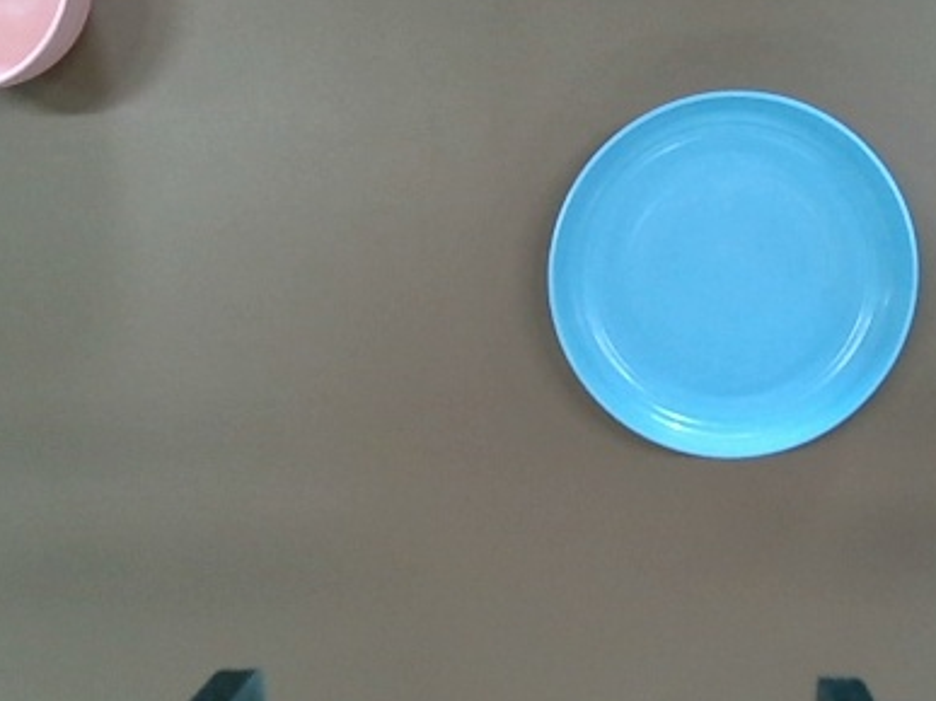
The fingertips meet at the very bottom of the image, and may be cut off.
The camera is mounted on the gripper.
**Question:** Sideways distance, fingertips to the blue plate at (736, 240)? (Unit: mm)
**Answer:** 84 to the right

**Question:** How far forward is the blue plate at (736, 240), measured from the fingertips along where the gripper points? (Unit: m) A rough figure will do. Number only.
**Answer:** 0.37

